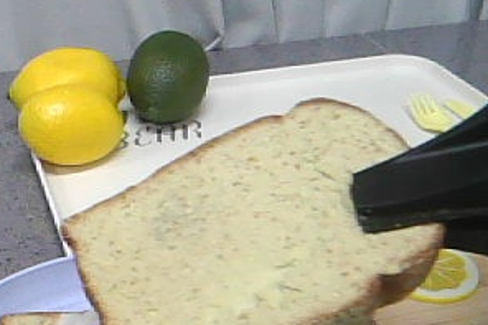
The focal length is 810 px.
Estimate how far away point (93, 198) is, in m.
0.568
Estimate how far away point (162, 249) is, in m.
0.334
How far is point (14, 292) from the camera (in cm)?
44.3
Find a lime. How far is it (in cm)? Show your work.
Pixel: (170, 61)
Endpoints: (168, 30), (168, 122)
Span in the image = 122 - 30 = 92 px
Physical span: about 7.3 cm
Distance from the camera = focal length * physical span / span in the image = 810 * 7.3 / 92 = 64.3 cm
